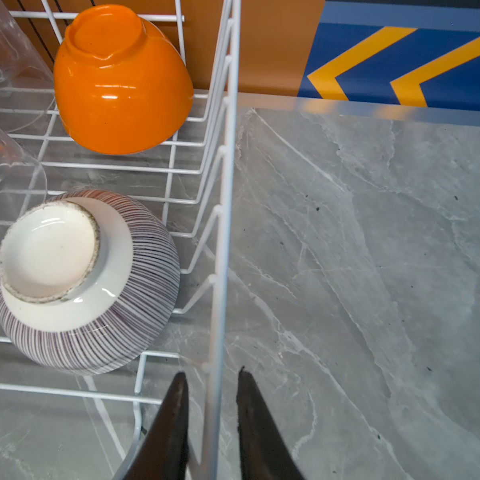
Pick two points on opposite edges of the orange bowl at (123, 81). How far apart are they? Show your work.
Physical size ≈ 9.8 cm
Opposite edges: (55, 94), (183, 63)
Size in pixels = √((183 − 55)² + (94 − 63)²) = 132 px
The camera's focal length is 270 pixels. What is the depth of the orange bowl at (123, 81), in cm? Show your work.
Distance = focal length × physical size ÷ size in pixels = 270 × 9.8 ÷ 132 = 20.0 cm
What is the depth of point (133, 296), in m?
0.143
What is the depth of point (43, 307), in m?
0.131
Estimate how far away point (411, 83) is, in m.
0.270
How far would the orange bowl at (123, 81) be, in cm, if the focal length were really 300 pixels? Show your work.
Distance = focal length × physical size ÷ size in pixels = 300 × 9.8 ÷ 132 = 22.3 cm
